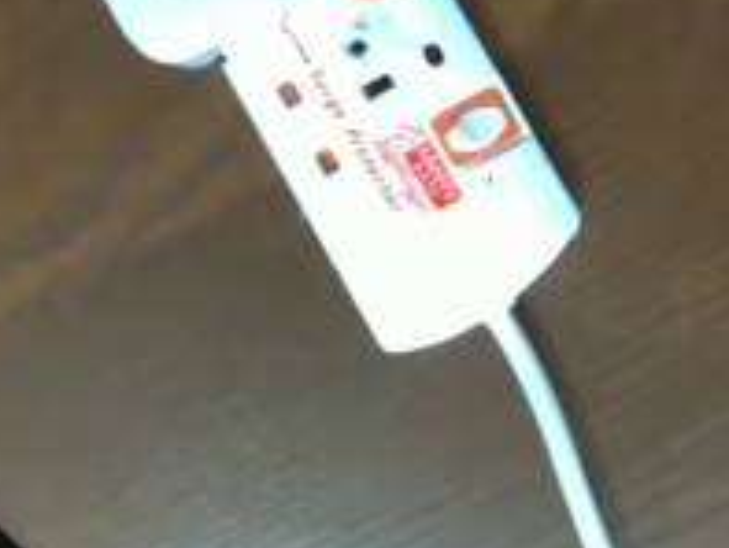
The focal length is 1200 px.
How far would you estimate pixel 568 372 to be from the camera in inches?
14.74

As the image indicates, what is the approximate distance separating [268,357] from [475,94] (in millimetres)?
101

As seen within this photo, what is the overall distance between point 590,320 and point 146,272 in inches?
5.25

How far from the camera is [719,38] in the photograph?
1.200 feet

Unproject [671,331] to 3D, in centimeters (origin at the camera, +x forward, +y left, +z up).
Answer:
(37.2, -8.4, -1.7)

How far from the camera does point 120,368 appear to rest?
1.258ft

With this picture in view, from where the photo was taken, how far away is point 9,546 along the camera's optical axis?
0.390 metres

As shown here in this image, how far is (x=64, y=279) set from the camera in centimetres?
38.2

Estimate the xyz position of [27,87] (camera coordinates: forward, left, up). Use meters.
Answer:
(0.378, 0.109, 0.061)

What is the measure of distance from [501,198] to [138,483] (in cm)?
14.5

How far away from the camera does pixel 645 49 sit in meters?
0.367

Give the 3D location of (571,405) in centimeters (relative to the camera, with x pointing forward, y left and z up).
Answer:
(37.5, -5.8, -3.9)

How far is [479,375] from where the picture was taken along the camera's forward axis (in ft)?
1.233

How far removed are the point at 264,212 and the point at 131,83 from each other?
59 millimetres

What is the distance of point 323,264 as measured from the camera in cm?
37.6

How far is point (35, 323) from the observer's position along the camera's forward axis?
384 millimetres
